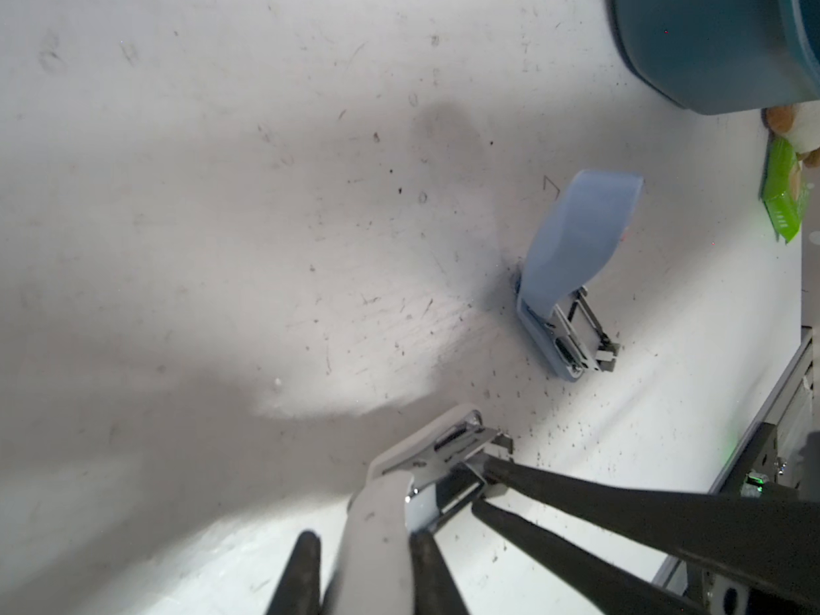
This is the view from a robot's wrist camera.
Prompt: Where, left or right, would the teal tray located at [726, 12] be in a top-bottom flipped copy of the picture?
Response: right

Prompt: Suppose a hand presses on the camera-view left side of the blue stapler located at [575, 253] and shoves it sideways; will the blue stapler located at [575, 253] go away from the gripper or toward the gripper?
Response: away from the gripper

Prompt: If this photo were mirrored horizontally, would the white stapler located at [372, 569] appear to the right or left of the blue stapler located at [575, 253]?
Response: right

